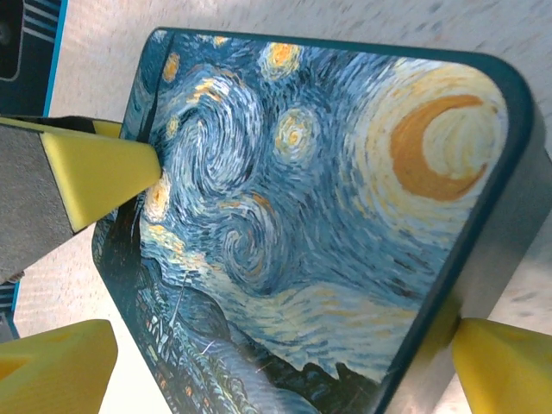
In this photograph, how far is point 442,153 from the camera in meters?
0.07

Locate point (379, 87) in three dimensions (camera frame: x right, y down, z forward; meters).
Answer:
(0.023, -0.027, 0.075)

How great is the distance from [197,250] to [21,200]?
0.06 metres

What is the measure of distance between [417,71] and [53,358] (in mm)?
97

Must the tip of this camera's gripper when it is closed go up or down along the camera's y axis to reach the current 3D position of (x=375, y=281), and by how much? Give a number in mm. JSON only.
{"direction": "up", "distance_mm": 19}

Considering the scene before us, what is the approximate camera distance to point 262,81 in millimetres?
101

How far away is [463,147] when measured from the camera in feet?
0.21

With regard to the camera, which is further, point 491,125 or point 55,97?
point 55,97

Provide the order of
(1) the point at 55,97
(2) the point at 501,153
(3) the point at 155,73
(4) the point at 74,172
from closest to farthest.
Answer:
(2) the point at 501,153, (4) the point at 74,172, (3) the point at 155,73, (1) the point at 55,97

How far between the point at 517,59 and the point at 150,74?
15.0 cm

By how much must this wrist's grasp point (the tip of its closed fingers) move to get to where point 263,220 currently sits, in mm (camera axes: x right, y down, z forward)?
(-5, -32, 4)

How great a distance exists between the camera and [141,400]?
0.927ft

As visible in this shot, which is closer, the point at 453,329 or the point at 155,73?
the point at 453,329

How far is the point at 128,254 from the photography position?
156 mm

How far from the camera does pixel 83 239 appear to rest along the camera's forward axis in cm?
40.2

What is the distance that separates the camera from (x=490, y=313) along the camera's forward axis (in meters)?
0.12

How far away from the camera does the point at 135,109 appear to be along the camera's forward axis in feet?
0.53

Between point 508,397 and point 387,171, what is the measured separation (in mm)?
55

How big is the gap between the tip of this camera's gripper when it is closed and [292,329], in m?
0.008

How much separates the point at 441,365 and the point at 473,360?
0.53 inches

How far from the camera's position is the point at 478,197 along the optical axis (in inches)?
2.38

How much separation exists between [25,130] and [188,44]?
0.07 m

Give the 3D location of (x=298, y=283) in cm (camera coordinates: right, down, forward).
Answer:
(0.6, 1.9, 8.6)

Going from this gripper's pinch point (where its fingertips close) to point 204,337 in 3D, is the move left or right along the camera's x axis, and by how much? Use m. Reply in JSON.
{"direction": "left", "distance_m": 0.025}

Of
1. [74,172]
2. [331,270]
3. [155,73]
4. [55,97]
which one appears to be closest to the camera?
[331,270]

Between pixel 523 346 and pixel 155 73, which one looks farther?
pixel 155 73

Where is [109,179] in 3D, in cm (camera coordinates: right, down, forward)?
(-6.1, -1.1, 12.2)
